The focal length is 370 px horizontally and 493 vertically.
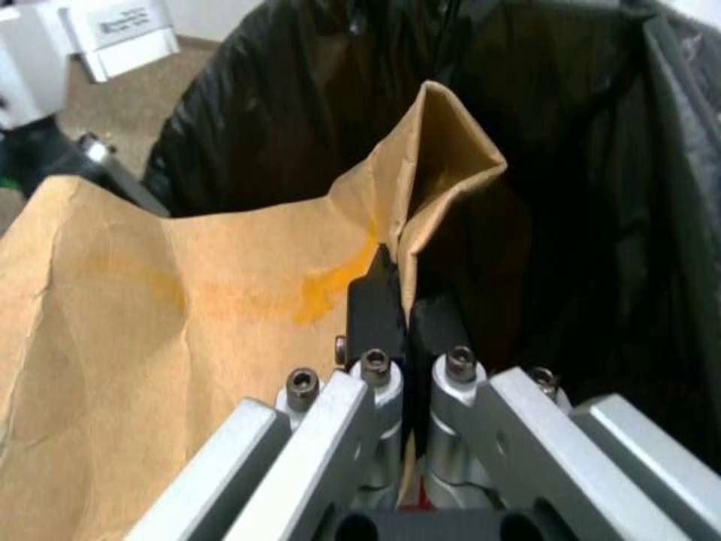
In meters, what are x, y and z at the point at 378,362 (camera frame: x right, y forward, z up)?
(0.004, 0.089, -0.016)

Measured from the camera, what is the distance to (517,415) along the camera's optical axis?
6.8cm

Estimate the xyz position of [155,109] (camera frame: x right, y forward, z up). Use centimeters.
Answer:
(-31.3, 55.2, 18.5)

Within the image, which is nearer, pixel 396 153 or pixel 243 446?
pixel 243 446

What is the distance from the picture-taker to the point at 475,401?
8.0 cm

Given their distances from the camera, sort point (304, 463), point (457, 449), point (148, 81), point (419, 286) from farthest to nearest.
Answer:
point (148, 81), point (419, 286), point (457, 449), point (304, 463)

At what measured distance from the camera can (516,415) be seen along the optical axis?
0.068 metres

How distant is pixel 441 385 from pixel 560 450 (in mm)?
28

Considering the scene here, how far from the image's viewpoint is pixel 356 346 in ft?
0.309

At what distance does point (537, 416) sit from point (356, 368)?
0.040 metres

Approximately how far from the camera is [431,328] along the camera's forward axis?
9.7cm

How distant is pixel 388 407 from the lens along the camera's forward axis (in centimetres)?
8.5

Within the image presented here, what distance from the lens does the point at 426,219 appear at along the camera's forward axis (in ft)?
0.358

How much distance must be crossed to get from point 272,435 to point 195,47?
64.9 centimetres

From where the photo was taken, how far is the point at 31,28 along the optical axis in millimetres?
149

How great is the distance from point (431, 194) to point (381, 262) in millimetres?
26

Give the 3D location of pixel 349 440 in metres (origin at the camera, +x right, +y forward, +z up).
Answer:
(-0.002, 0.071, -0.024)

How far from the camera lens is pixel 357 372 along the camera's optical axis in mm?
89

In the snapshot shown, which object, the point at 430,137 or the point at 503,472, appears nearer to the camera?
the point at 503,472

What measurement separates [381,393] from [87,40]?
0.583 feet

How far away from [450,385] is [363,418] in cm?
2.2

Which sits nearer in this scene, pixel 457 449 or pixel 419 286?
pixel 457 449

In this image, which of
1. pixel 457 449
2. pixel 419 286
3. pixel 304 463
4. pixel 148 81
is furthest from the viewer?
pixel 148 81
